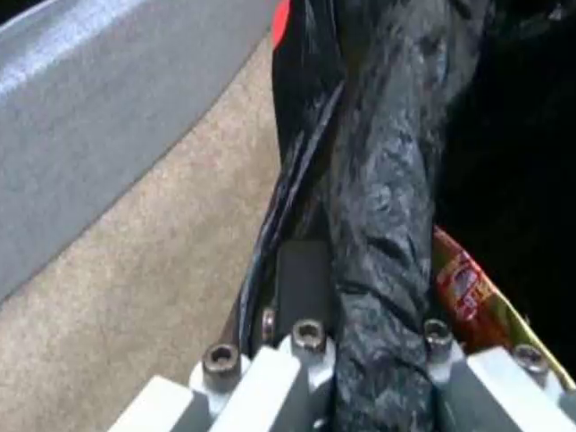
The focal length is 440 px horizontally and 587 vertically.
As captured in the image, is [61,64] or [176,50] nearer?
[61,64]

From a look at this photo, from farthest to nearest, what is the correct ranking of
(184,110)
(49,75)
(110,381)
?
1. (184,110)
2. (110,381)
3. (49,75)

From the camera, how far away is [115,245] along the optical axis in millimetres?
493

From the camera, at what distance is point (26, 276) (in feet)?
1.493

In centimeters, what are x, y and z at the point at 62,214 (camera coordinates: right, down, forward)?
(-23.0, -0.1, 45.1)

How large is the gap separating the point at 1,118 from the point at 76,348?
0.598 feet

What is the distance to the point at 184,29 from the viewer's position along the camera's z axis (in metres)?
0.471

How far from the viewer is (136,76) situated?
1.453 ft

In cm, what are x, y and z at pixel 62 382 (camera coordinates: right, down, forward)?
(-21.7, 12.1, 42.4)

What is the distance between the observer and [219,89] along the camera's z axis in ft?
1.943

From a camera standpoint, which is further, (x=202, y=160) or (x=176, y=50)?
(x=202, y=160)

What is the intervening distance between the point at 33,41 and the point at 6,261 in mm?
168

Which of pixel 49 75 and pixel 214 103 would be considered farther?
pixel 214 103

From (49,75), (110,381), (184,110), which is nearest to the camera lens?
(49,75)

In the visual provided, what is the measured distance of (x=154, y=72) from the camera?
0.460 meters

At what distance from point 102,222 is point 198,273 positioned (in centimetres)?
12.0

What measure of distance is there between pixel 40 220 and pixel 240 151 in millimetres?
238

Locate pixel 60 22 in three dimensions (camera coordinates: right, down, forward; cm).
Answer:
(-18.8, -12.0, 36.7)

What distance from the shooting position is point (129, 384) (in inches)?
16.94

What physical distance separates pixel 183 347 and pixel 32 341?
14.7cm

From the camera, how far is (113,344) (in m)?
0.446

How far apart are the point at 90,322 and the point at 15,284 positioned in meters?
0.080

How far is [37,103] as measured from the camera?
36.6cm
